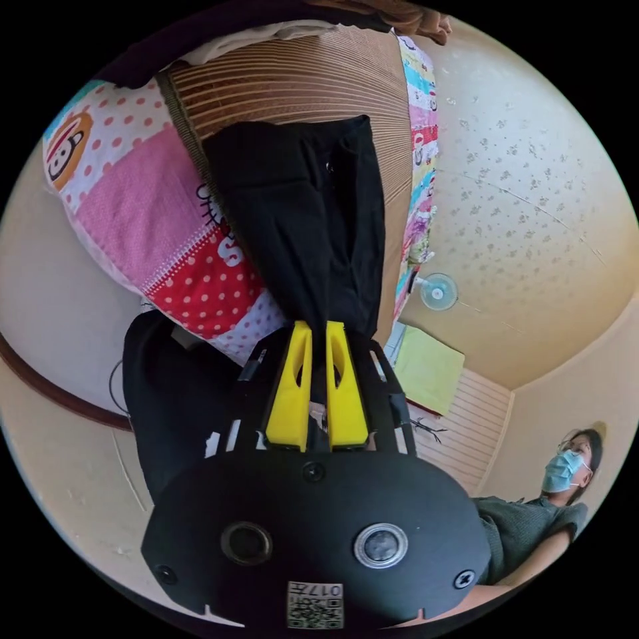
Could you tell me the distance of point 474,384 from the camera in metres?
2.145

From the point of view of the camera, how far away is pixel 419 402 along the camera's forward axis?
198.9 centimetres

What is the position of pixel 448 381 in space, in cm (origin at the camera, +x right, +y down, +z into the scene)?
(165.3, 72.5, 205.5)

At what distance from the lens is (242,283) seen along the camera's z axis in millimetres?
200

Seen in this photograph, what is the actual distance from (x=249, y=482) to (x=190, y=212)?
18.8 cm

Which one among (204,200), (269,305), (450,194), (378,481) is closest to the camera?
(378,481)

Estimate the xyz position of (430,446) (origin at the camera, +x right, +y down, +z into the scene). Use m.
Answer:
(1.401, 1.541, 1.859)

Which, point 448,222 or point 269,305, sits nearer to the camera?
point 269,305

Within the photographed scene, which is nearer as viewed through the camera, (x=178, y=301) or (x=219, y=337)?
(x=178, y=301)

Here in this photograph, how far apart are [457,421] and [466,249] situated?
2.175 metres

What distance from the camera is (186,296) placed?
0.157 metres

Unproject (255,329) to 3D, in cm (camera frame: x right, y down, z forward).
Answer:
(-8.7, 0.4, 24.2)

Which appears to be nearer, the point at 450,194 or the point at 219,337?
the point at 219,337

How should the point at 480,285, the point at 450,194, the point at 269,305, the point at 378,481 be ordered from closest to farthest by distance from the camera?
1. the point at 378,481
2. the point at 269,305
3. the point at 450,194
4. the point at 480,285

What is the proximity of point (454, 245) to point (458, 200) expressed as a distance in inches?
15.38

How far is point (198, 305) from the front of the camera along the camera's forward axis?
0.562 feet

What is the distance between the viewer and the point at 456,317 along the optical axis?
1.772 m

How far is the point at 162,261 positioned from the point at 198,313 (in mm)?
69

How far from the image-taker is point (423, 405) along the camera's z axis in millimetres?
1977

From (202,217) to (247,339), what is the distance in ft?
0.522

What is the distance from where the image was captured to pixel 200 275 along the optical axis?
0.157 metres

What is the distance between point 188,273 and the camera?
0.146 metres

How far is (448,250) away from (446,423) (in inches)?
83.39
